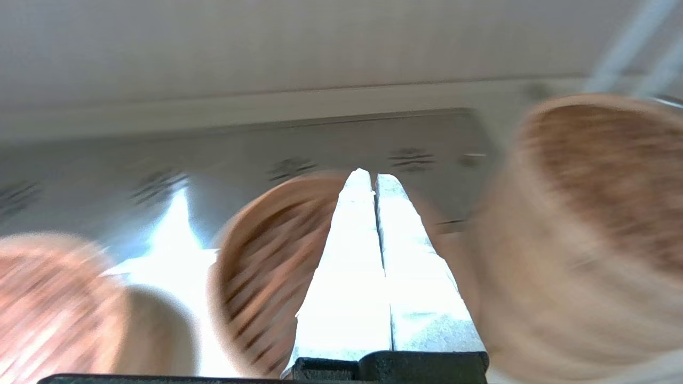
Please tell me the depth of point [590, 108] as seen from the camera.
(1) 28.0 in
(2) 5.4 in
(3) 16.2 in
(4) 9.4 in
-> (3) 16.2 in
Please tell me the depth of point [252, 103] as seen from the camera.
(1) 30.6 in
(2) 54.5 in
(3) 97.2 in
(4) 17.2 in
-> (1) 30.6 in
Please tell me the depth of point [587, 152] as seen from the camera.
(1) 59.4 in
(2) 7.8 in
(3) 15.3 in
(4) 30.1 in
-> (3) 15.3 in
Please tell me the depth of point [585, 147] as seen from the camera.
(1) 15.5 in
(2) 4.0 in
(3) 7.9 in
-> (1) 15.5 in
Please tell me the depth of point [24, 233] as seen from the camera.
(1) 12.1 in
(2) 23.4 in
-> (2) 23.4 in
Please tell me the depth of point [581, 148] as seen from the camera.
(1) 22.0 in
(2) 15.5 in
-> (2) 15.5 in
